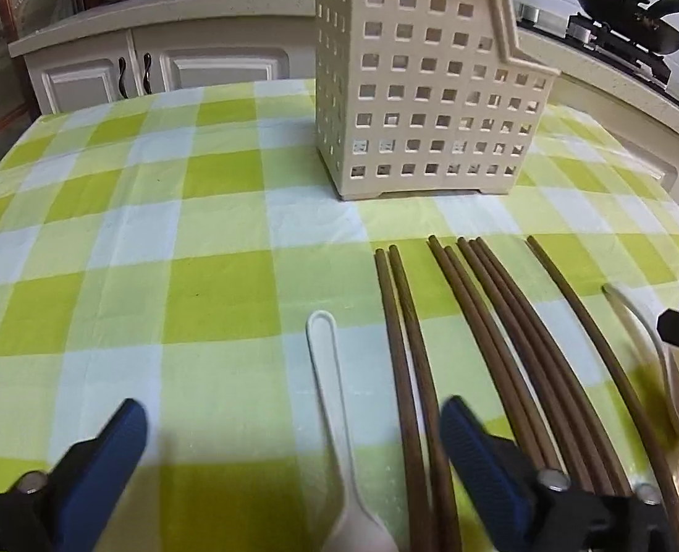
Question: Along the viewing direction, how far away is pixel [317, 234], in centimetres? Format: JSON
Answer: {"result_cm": 22.3}

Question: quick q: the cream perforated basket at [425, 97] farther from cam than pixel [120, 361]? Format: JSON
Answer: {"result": true}

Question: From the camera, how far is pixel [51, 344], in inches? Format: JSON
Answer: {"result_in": 6.1}

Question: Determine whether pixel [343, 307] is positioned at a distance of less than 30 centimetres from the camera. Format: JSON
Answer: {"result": true}

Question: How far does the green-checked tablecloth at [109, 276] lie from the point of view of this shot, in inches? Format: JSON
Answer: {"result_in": 7.4}

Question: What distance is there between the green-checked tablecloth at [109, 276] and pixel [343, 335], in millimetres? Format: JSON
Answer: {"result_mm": 136}

